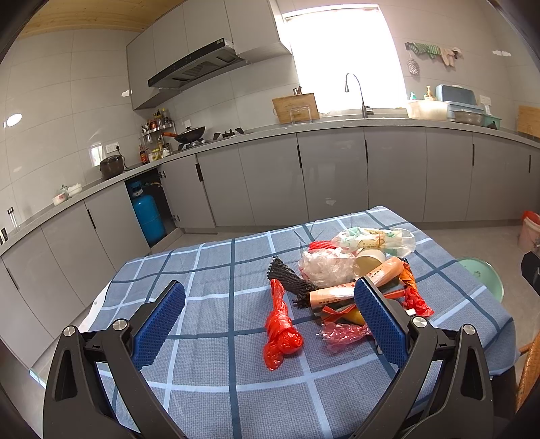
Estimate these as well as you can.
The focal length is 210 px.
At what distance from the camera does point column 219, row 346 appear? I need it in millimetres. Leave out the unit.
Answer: 291
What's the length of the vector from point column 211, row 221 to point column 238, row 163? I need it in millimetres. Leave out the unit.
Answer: 604
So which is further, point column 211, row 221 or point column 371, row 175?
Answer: point column 211, row 221
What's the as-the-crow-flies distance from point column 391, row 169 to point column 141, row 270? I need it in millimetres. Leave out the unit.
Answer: 1375
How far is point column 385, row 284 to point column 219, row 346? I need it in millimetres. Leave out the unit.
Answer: 290
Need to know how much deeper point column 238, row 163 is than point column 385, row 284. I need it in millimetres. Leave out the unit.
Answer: 1162
